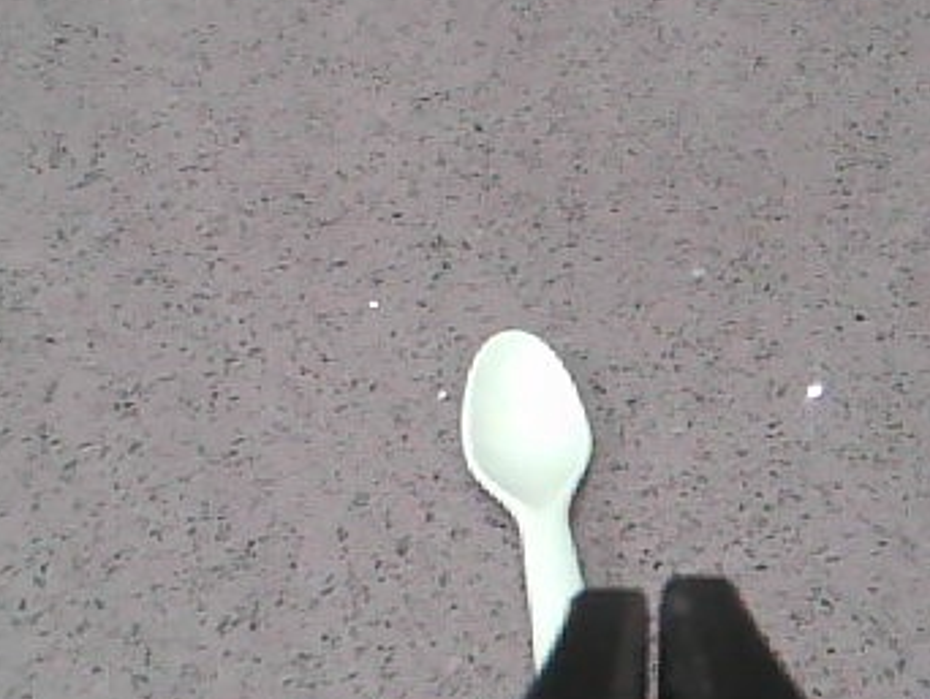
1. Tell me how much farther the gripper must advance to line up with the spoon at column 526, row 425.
0.224 m
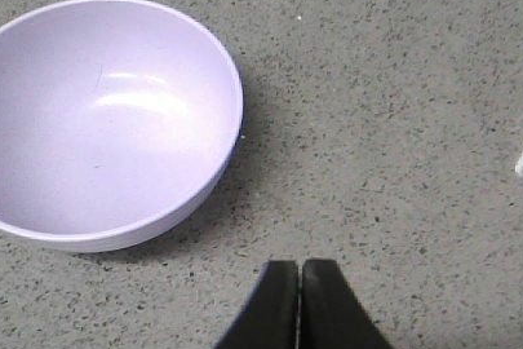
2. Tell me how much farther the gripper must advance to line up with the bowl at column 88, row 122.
0.222 m
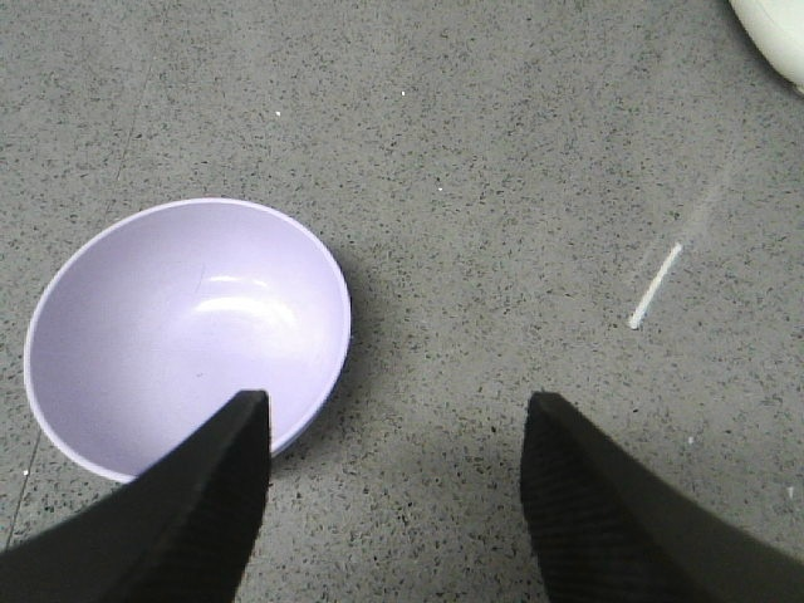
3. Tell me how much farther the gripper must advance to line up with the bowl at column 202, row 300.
0.194 m
